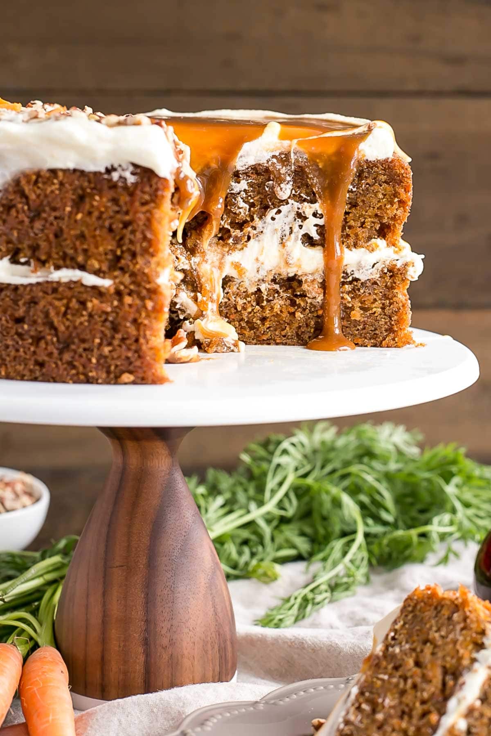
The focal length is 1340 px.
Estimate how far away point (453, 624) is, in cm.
50.7
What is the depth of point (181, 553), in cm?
59.2
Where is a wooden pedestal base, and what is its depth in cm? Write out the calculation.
Position in the image: (144, 581)
Endpoints: (144, 691), (146, 430)
Size in pixels = sqrt((146 - 144)^2 + (691 - 430)^2) = 261 px
Physical size: about 11.5 cm
Distance from the camera = focal length * physical size / size in pixels = 1340 * 11.5 / 261 = 59.0 cm
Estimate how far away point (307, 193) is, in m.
0.621
